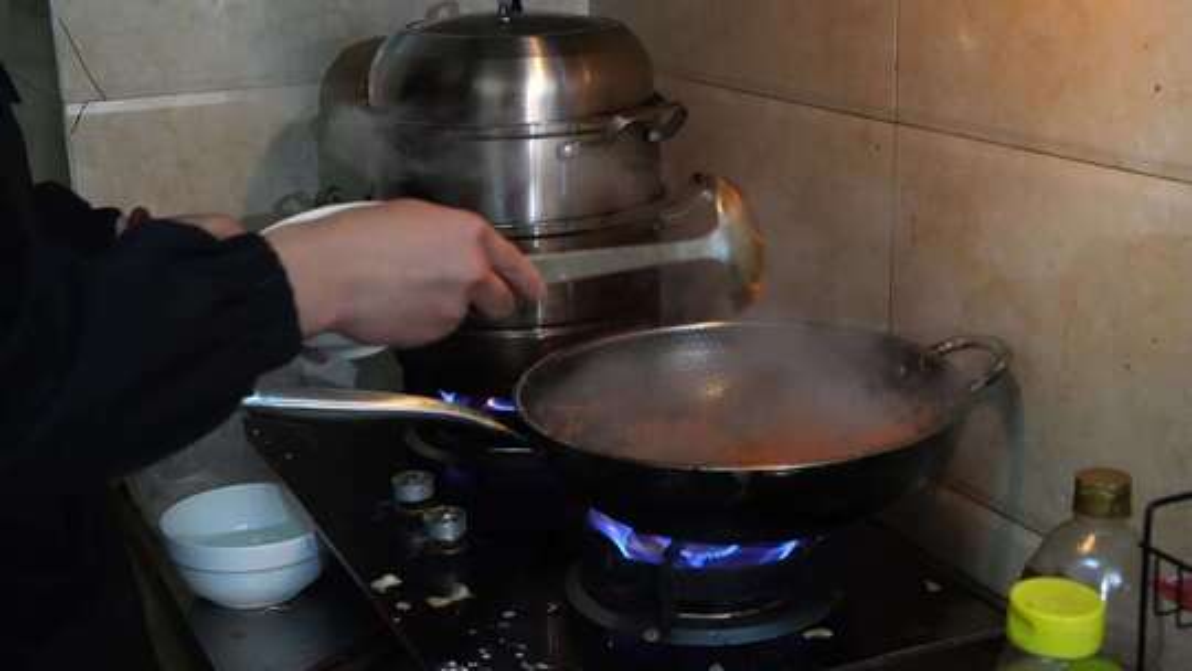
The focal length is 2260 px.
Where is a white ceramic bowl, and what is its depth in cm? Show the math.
Location: (241, 546)
Endpoints: (160, 524), (321, 566)
Apparent span = √((321 − 160)² + (566 − 524)²) = 166 px
Actual span ≈ 13.2 cm
Depth = focal length × actual span / apparent span = 2260 × 13.2 / 166 = 179.7 cm
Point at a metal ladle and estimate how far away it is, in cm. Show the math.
Location: (709, 246)
Endpoints: (537, 268), (760, 232)
Apparent span = √((760 − 537)² + (268 − 232)²) = 226 px
Actual span ≈ 17.3 cm
Depth = focal length × actual span / apparent span = 2260 × 17.3 / 226 = 173.0 cm
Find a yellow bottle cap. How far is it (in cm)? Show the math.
Location: (1056, 619)
Endpoints: (1009, 608), (1104, 630)
Apparent span = √((1104 − 1009)² + (630 − 608)²) = 98 px
Actual span ≈ 5.7 cm
Depth = focal length × actual span / apparent span = 2260 × 5.7 / 98 = 131.4 cm
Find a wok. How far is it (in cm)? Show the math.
Location: (720, 422)
Endpoints: (250, 409), (1005, 369)
Apparent span = √((1005 − 250)² + (409 − 369)²) = 756 px
Actual span ≈ 55.2 cm
Depth = focal length × actual span / apparent span = 2260 × 55.2 / 756 = 165.0 cm
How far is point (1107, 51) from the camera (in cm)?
150.9
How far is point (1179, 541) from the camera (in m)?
1.51
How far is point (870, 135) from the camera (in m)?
1.74
